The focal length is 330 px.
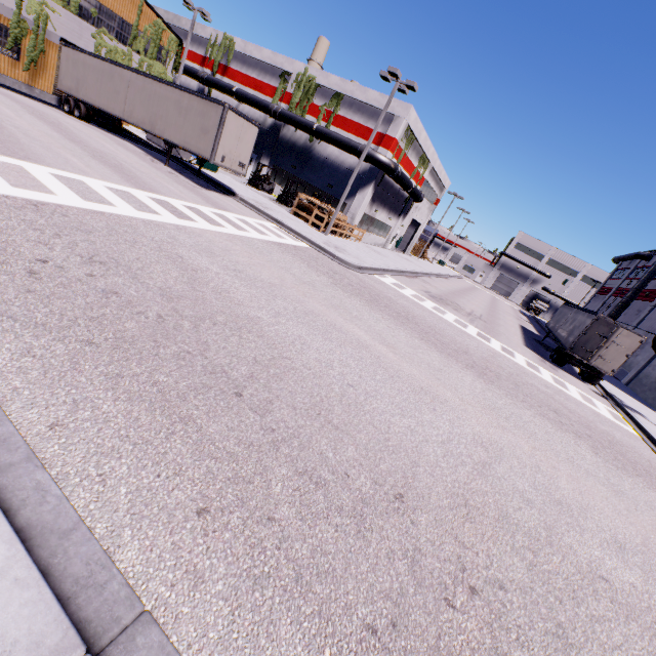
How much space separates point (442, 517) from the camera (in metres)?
4.43

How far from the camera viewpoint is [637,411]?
1873cm

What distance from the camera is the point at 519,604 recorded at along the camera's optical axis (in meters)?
3.78

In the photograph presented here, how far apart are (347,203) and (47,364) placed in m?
28.1

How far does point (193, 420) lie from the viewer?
390cm

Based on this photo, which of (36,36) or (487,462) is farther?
(36,36)

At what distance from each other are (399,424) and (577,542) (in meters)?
3.34

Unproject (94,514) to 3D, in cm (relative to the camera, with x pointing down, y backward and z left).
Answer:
(149, -263, 187)

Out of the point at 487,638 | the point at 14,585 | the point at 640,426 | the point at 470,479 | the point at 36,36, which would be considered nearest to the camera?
the point at 14,585

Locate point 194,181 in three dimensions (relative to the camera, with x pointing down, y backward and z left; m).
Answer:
(-8.23, -18.48, 7.54)

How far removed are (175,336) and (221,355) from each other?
0.76 meters

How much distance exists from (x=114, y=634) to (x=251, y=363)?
369cm

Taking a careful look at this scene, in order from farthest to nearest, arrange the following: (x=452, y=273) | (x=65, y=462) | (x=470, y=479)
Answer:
(x=452, y=273) > (x=470, y=479) > (x=65, y=462)

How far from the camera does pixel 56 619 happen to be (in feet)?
6.09

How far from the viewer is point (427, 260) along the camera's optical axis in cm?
5925

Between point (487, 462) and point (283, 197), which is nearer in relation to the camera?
point (487, 462)

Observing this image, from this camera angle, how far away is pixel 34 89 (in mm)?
21406

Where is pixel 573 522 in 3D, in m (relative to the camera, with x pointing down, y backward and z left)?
(3.47, -5.85, -4.38)

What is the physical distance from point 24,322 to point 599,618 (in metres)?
8.07

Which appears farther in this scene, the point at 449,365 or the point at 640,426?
the point at 640,426

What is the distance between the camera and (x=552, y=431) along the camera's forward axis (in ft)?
31.9

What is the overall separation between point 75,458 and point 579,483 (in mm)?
9399

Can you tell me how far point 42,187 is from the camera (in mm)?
7883
